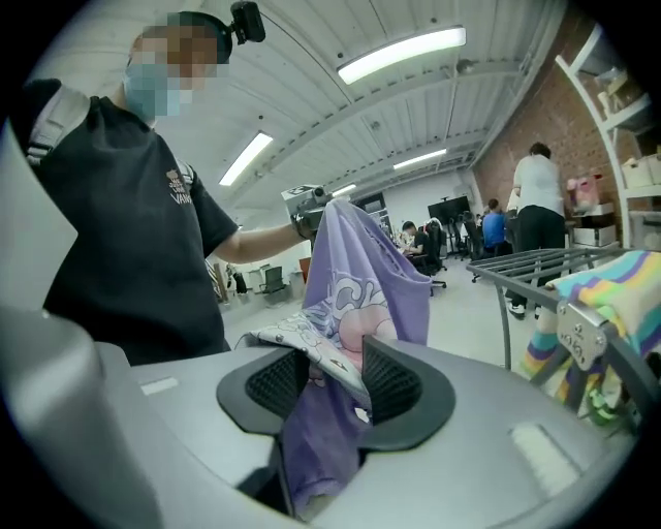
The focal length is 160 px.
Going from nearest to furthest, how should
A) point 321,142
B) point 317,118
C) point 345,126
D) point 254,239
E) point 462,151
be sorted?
1. point 254,239
2. point 317,118
3. point 345,126
4. point 321,142
5. point 462,151

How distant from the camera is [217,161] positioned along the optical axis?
1891 mm

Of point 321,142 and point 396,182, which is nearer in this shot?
point 321,142

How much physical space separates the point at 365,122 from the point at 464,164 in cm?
336.7

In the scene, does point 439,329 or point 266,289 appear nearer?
point 439,329

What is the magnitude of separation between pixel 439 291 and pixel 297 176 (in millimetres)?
3593

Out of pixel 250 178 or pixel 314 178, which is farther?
pixel 314 178

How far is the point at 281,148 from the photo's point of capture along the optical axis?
2.163m

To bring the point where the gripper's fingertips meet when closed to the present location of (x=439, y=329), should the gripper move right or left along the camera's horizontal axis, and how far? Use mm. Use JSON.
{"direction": "right", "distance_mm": 1097}

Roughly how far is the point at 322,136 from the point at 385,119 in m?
1.077

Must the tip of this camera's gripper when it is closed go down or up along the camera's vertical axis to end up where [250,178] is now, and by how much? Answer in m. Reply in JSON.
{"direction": "up", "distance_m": 1.694}

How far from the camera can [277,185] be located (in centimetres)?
336.4

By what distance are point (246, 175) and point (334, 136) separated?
5.796 ft

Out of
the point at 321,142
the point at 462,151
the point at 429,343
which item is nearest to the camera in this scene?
the point at 429,343

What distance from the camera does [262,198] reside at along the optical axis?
382.3cm

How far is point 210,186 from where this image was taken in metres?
2.426

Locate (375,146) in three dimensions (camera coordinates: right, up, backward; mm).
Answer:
(852, 2268, -2658)

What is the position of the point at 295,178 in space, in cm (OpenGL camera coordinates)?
(-84.2, 187.0, -329.3)

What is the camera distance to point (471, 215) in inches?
73.22

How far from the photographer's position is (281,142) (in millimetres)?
2012

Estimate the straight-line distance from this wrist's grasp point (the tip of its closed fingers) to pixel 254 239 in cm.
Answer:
34.5

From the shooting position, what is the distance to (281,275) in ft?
12.785

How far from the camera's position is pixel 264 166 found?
97.79 inches

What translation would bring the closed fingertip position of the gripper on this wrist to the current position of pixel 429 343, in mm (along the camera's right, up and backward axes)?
(890, -715, -1090)

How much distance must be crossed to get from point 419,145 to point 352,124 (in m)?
1.841

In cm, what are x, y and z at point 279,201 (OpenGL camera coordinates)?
(-144.3, 156.7, -396.7)

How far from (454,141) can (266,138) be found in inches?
145.95
